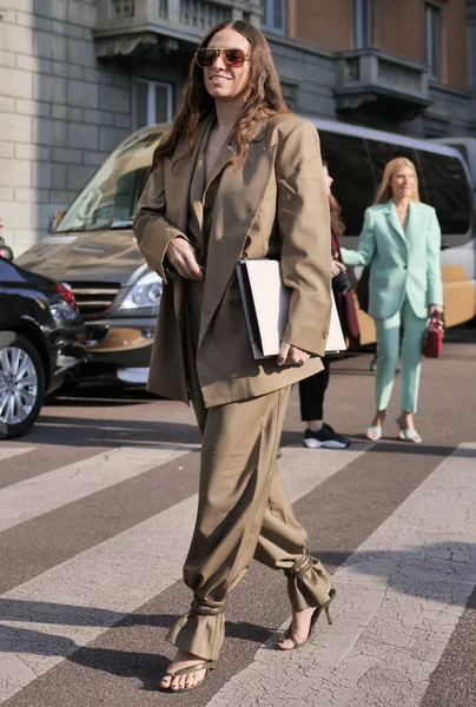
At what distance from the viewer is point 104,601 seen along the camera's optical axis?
4188 mm

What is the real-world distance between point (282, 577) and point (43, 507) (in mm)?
1702

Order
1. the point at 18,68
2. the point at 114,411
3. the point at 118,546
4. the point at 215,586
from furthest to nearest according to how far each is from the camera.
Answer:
the point at 18,68
the point at 114,411
the point at 118,546
the point at 215,586

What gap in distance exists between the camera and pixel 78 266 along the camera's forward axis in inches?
400

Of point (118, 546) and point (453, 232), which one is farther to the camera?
point (453, 232)

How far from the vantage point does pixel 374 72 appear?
27.2m

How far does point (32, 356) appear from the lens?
8.36 meters

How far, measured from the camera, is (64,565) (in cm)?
470

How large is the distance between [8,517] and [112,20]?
53.2 feet

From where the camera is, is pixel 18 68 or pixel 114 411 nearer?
pixel 114 411

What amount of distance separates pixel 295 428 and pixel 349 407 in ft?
4.10

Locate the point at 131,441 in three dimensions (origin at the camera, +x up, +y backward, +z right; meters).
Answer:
(-0.57, -7.76, -0.69)

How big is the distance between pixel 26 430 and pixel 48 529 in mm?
2848

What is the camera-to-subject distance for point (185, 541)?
506 centimetres

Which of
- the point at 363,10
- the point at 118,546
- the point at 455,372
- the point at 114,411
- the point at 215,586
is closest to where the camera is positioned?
the point at 215,586

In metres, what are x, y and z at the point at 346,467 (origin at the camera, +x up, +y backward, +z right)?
(-0.65, -6.82, 0.62)

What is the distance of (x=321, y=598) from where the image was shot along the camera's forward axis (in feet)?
12.2

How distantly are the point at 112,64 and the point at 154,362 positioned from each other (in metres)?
17.9

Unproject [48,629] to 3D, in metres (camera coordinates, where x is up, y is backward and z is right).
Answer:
(-0.90, -3.88, -0.62)

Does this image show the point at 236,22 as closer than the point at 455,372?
Yes

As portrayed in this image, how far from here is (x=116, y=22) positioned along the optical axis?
20312 mm

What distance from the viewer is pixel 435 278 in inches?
305

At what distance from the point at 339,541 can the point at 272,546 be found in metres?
1.47
